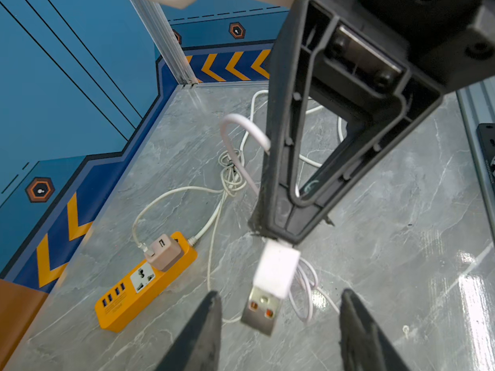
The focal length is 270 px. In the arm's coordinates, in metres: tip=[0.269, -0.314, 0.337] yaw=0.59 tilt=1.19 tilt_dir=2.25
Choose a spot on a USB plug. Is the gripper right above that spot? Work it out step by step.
USB plug: at (275, 269)
Where the gripper would land: (282, 303)
Gap right in the image ≈ -0.001 m
Gap up in the image ≈ 0.011 m
Image right, in the arm's axes = (cos(yaw), sin(yaw)) = (cos(0.59), sin(0.59)) = (0.831, 0.556)
Image up, in the arm's axes = (-sin(yaw), cos(yaw)) = (-0.556, 0.831)
Move = gap right × image right + gap up × image up = -0.001 × (0.831, 0.556) + 0.011 × (-0.556, 0.831) = (-0.007, 0.009) m
Goal = tip + move = (0.269, -0.314) + (-0.007, 0.009) = (0.262, -0.305) m
Length of the move = √((-0.007)² + 0.009²) = 0.011 m
Lined up (within 0.02 m)? 0.011 < 0.02, so yes
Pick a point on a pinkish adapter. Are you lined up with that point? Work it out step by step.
Pinkish adapter: at (162, 250)
Where the gripper would land: (282, 303)
Gap right in the image ≈ -0.239 m
Gap up in the image ≈ 0.134 m
Image right, in the arm's axes = (cos(yaw), sin(yaw)) = (cos(0.59), sin(0.59)) = (0.831, 0.556)
Image up, in the arm's axes = (-sin(yaw), cos(yaw)) = (-0.556, 0.831)
Move = gap right × image right + gap up × image up = -0.239 × (0.831, 0.556) + 0.134 × (-0.556, 0.831) = (-0.273, -0.022) m
Goal = tip + move = (0.269, -0.314) + (-0.273, -0.022) = (-0.004, -0.336) m
Length of the move = √((-0.273)² + (-0.022)²) = 0.274 m
Lined up (within 0.02 m)? 0.274 ≥ 0.02, so no
